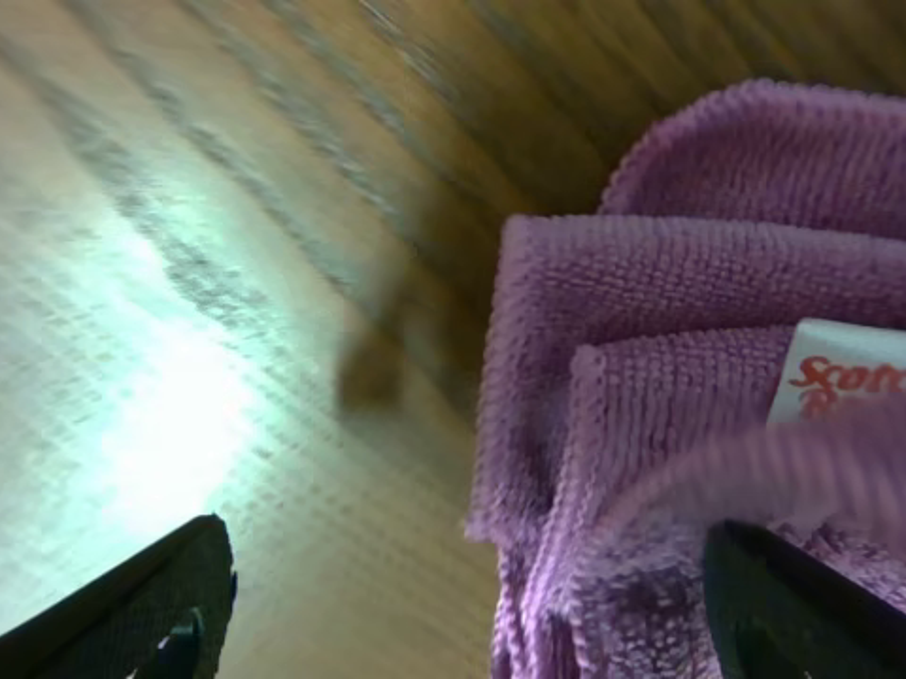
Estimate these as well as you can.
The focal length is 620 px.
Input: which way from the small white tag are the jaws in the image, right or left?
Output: left
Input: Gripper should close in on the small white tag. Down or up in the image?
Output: up
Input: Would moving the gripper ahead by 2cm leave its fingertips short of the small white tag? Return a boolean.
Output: false
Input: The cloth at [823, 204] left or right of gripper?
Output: right
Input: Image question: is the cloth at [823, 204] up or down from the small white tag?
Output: up
